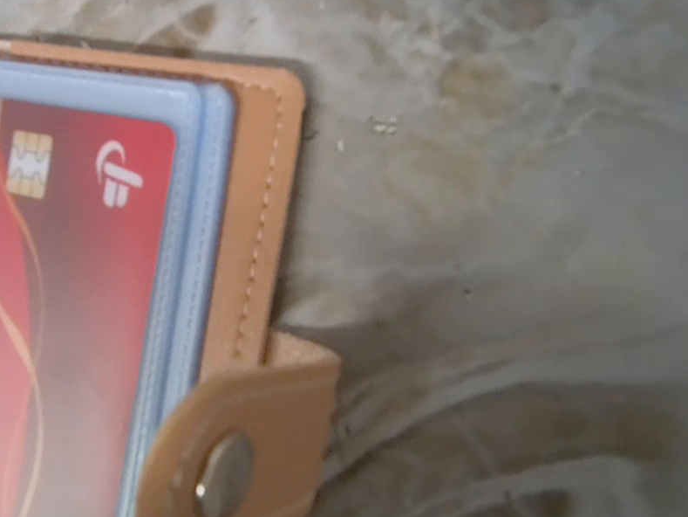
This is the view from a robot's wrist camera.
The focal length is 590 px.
### Compute the depth of the counter at (641, 268) in camera coordinates. Answer in mm. A rough figure will do.
Approx. 100 mm

### Compute the depth of the spot at (435, 140) in camera coordinates. Answer in mm. A rough figure will do.
Approx. 101 mm

### Compute the depth of the unfolded card holder at (268, 150) in camera coordinates. Answer in mm. A rough figure will do.
Approx. 97 mm

### Compute the depth of the spot at (17, 171) in camera coordinates. Answer in mm. A rough figure will do.
Approx. 96 mm

### Compute the depth of the spot at (10, 255) in camera coordinates. Answer in mm. A rough figure will do.
Approx. 96 mm

